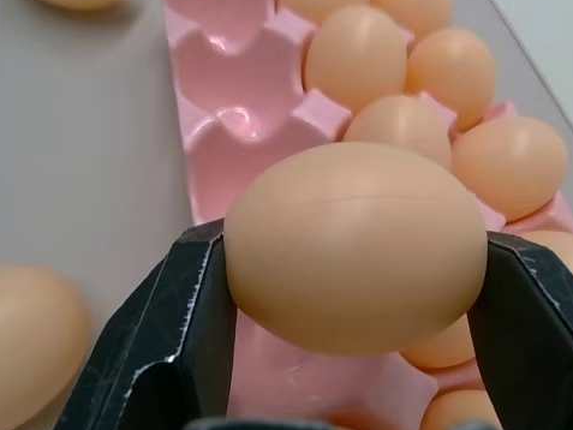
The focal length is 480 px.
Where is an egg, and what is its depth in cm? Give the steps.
Pixel: (13, 323)
Endpoints: (13, 267), (13, 428)
Span in pixels = 428 - 267 = 161 px
Physical span: about 3.7 cm
Depth = focal length * physical span / span in pixels = 480 * 3.7 / 161 = 11.0 cm
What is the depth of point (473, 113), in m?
0.190
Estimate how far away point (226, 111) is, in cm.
18.0
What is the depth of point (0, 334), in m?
0.103
